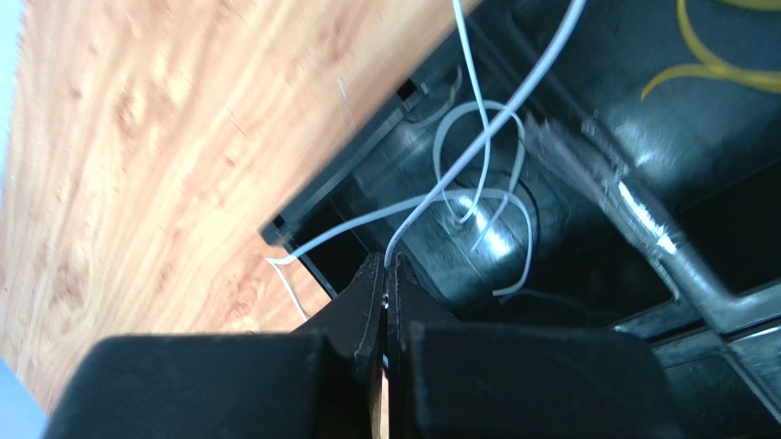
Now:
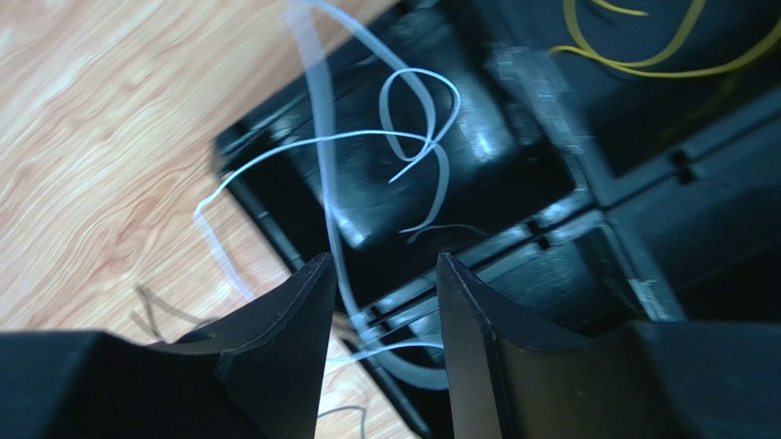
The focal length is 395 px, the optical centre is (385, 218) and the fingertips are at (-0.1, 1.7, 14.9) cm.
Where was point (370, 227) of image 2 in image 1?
[449, 290]
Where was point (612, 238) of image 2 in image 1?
[743, 373]
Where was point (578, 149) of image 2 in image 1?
[664, 251]
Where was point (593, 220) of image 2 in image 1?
[711, 345]
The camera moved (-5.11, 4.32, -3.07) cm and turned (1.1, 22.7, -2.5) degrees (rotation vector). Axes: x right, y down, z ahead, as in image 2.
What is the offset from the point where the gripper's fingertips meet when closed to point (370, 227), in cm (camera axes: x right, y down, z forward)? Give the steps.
Match in image 1: (449, 290)
Lens distortion: small
Without the rotation = (449, 290) rotated by (-1.1, -22.7, 2.5) degrees = (287, 299)
Shift in x = 287 - 370 = -83 px
Pixels from centre = 287 - 385 = -98 px
Depth = (focal length * move right - pixels from centre * move ahead) / shift = (395 * (-5.11) - (-98) * (-3.07)) / (-83) = (-2018.45 - 300.86) / (-83) = -2319.31 / (-83) = 27.9 cm
Right of the camera = (x - centre x) * depth / focal length = (370 - 385) * 27.9 / 395 = -1.1 cm
Down from the camera = (y - centre y) * depth / focal length = (227 - 218) * 27.9 / 395 = 0.6 cm
Offset = (right, down, depth) - fingertips = (-1.1, 0.6, 27.9) - (-0.1, 1.7, 14.9) = (-1.0, -1.1, 13.0) cm
Between the fingers? no
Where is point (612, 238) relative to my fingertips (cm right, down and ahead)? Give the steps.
Match in image 1: (743, 373)
Lens distortion: small
Without the rotation = (743, 373) rotated by (-1.1, -22.7, 2.5) degrees = (521, 357)
Shift in y = 357 - 238 = 119 px
Pixels from centre = 357 - 218 = 139 px
Depth = (focal length * move down - pixels from centre * move ahead) / shift = (395 * 4.32 - 139 * (-3.07)) / 119 = (1706.4 - (-426.73)) / 119 = 2133.13 / 119 = 17.9 cm
Right of the camera: about 10.4 cm
Down from the camera: about 1.0 cm
Offset = (right, down, depth) - fingertips = (10.4, 1.0, 17.9) - (-0.1, 1.7, 14.9) = (10.5, -0.7, 3.0) cm
Between the fingers? no
